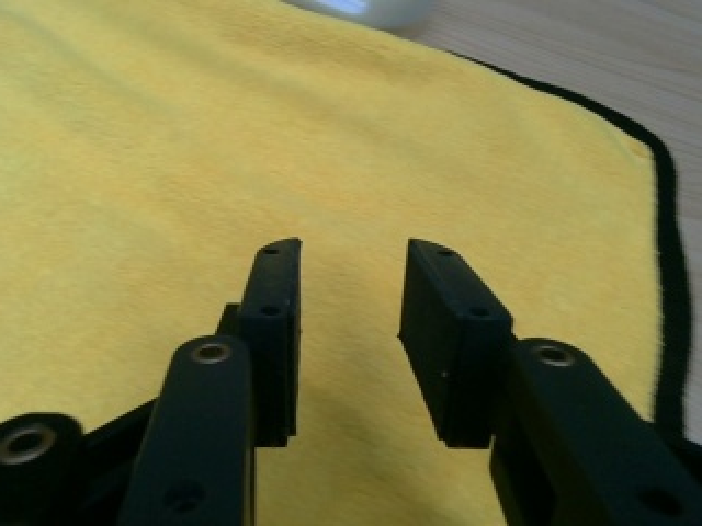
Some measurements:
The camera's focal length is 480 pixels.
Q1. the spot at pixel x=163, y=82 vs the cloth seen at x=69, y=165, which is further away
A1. spot at pixel x=163, y=82

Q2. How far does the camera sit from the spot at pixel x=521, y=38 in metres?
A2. 0.25

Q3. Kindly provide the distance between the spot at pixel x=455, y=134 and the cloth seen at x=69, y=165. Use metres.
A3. 0.15

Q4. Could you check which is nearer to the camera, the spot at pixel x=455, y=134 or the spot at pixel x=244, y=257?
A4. spot at pixel x=244, y=257

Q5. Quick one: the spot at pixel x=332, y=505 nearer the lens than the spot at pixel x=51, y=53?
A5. yes

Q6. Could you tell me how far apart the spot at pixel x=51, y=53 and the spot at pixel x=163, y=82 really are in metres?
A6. 0.05

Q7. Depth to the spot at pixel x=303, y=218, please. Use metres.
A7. 0.17

